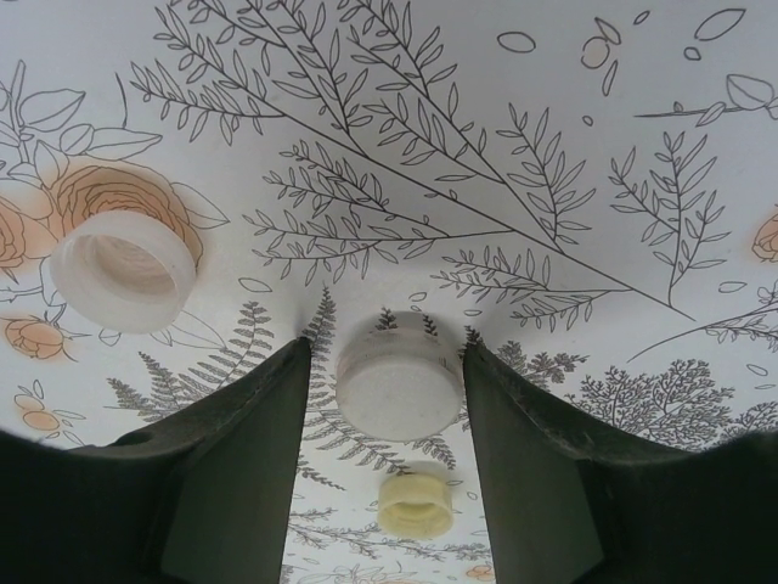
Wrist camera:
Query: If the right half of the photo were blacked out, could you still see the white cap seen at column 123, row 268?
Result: yes
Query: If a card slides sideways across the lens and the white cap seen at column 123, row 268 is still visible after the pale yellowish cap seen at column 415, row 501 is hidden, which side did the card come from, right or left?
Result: right
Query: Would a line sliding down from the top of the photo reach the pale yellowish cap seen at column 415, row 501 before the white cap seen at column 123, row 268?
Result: no
